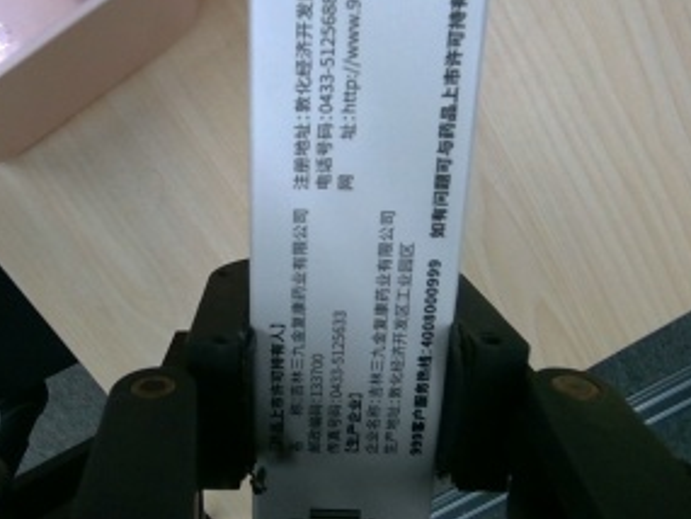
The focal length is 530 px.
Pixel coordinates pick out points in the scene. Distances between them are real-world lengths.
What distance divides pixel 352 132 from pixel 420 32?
15 millimetres

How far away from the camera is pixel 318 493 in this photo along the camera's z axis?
0.087 metres

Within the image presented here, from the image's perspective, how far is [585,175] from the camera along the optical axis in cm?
31.9

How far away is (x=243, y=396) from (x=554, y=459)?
41 millimetres

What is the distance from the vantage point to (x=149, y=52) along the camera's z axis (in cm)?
24.7

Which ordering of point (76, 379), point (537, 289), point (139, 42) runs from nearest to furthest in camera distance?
point (139, 42)
point (537, 289)
point (76, 379)

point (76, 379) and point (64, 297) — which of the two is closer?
point (64, 297)

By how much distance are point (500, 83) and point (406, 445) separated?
10.10 inches

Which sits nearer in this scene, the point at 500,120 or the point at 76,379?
the point at 500,120

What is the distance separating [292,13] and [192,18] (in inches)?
8.24

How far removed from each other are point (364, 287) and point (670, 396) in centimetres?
138.7

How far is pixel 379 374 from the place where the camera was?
0.273 ft

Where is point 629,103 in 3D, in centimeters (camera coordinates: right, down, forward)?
(15.6, -8.6, 31.1)

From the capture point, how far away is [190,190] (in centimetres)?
28.8

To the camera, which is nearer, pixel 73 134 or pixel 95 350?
pixel 73 134

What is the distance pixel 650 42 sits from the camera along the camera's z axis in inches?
11.99

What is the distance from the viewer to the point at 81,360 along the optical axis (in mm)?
302

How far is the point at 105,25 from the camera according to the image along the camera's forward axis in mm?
167

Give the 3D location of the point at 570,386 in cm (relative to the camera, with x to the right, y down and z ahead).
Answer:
(3.0, 1.7, 7.5)

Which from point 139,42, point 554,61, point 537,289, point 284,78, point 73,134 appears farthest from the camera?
point 537,289

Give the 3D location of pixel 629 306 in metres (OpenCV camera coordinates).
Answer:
(0.173, 0.029, 0.344)

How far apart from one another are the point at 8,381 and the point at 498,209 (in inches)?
15.13

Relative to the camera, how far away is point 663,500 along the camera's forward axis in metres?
0.055
